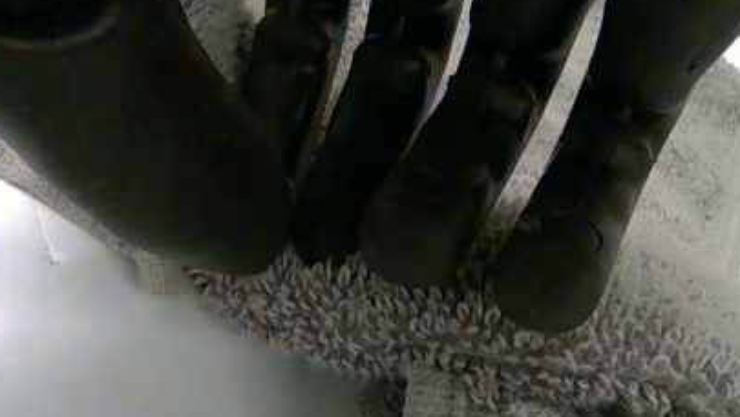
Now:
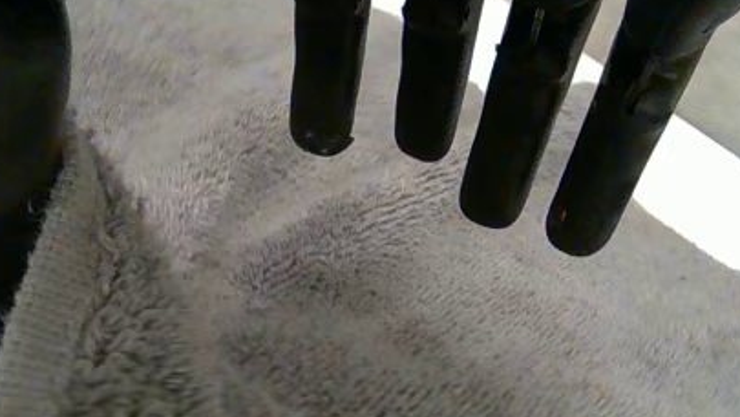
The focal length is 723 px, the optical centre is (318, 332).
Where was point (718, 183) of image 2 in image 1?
out of view
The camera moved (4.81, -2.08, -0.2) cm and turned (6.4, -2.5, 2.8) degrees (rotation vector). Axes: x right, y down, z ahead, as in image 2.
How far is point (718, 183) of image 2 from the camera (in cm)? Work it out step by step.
Match in image 1: out of view, so can't triangulate
Depth ≈ 50.3 cm
